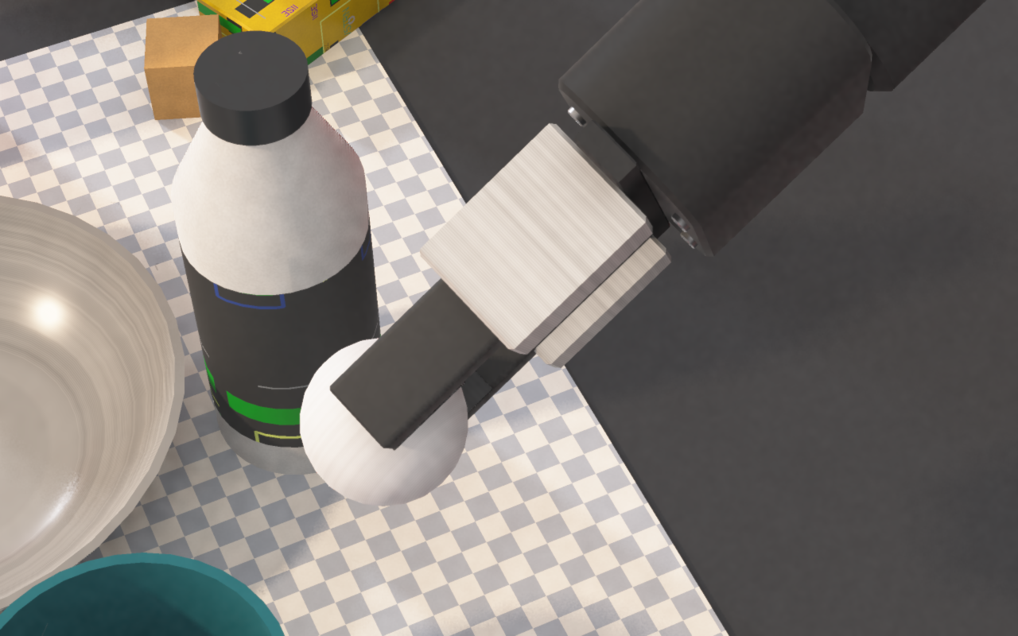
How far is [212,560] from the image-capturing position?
603 millimetres

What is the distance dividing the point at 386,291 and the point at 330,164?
0.426 ft

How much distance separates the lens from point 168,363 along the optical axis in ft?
2.00

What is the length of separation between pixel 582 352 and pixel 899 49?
227 millimetres

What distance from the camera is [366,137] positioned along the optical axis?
71.2cm

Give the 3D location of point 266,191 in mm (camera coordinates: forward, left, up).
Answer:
(533, 65, 34)

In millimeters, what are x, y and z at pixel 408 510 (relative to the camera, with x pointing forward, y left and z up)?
(613, 31, -59)

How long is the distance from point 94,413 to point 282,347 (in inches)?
3.52

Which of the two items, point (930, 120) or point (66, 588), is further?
point (930, 120)

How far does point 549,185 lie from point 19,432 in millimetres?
266

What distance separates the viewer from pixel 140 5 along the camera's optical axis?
759 millimetres

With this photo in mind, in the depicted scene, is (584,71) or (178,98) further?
(178,98)

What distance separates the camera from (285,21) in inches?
27.96

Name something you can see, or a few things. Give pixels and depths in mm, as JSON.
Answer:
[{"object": "bottle", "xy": [270, 242], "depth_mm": 539}]

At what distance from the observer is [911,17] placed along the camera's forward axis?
444 millimetres

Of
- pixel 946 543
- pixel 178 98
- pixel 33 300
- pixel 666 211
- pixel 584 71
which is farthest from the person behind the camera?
pixel 178 98

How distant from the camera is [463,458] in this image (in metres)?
0.62

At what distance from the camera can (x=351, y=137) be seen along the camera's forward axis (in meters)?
0.71
